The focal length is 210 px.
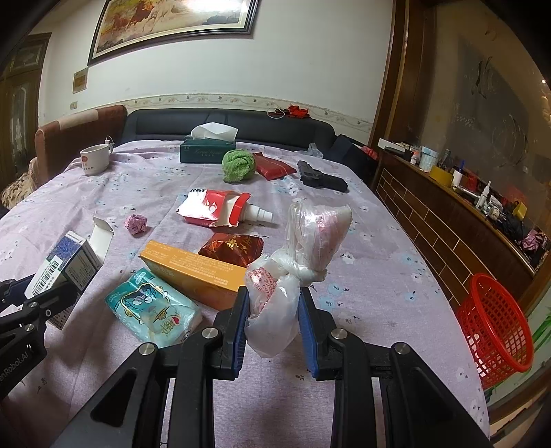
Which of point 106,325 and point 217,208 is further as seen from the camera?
point 217,208

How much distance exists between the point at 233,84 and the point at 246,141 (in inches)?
22.90

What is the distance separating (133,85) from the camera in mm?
1293

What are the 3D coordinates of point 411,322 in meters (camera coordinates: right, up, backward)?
(0.157, -0.096, -0.187)

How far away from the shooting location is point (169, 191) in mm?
345

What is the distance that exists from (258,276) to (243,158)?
35.3 centimetres

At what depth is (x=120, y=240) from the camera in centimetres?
22.0

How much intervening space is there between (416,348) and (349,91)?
1.86 metres

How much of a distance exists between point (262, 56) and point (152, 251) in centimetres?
182.2

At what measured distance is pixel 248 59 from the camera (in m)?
1.25

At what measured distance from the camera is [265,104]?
1.47m

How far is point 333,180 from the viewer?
0.47 metres

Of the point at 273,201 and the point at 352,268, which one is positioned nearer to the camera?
the point at 352,268

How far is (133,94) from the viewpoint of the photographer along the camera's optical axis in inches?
52.83

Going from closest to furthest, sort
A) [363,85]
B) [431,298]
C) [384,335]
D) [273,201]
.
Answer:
[384,335] < [431,298] < [273,201] < [363,85]

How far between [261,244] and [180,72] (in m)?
1.95

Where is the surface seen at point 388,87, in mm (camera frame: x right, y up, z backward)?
(836, 1081, -1050)

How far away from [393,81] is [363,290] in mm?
1584

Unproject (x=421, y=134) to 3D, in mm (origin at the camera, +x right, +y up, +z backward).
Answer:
(988, 684, -1012)

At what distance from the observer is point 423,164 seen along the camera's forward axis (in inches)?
30.37

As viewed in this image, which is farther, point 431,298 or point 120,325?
point 431,298

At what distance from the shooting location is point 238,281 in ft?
0.49

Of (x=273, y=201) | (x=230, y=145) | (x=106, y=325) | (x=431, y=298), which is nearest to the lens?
(x=106, y=325)
